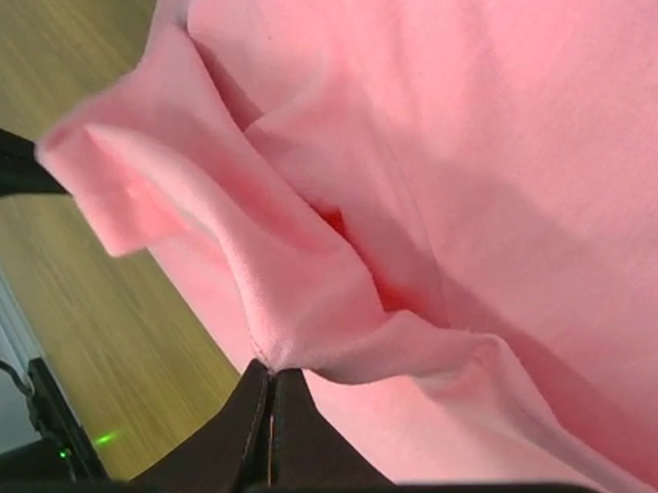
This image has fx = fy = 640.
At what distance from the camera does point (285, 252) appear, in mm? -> 161 millimeters
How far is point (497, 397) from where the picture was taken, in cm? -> 16.7 centimeters
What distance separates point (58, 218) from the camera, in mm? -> 413 millimeters
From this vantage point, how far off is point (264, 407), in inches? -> 4.4 inches
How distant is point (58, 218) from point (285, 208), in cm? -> 27.2 centimeters
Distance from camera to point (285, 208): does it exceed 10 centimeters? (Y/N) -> Y
